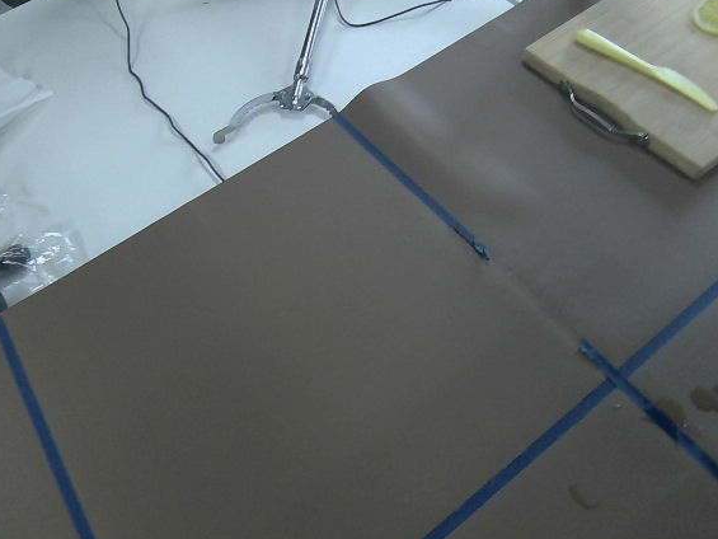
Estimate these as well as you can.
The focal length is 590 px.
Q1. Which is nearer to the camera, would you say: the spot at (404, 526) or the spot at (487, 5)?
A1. the spot at (404, 526)

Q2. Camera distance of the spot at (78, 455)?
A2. about 482 millimetres

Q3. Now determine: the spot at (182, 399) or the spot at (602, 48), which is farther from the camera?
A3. the spot at (602, 48)

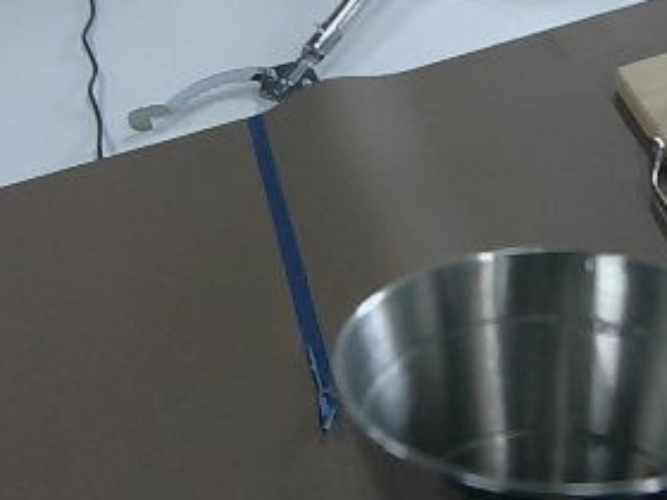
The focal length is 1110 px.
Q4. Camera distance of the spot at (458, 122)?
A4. about 657 millimetres

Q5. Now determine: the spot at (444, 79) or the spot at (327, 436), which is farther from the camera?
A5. the spot at (444, 79)

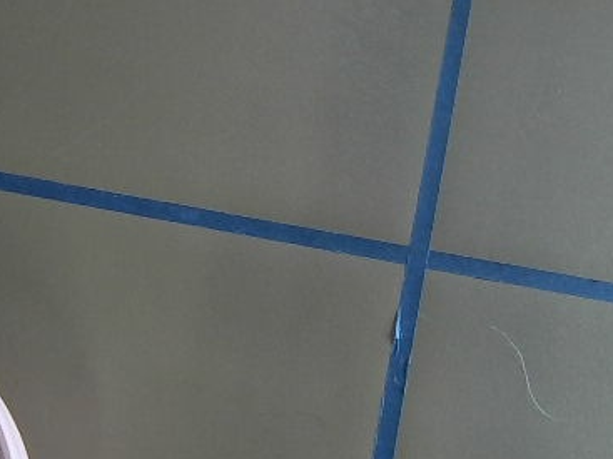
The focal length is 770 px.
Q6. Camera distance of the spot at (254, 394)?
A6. about 381 millimetres

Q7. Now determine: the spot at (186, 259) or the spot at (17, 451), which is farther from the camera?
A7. the spot at (186, 259)

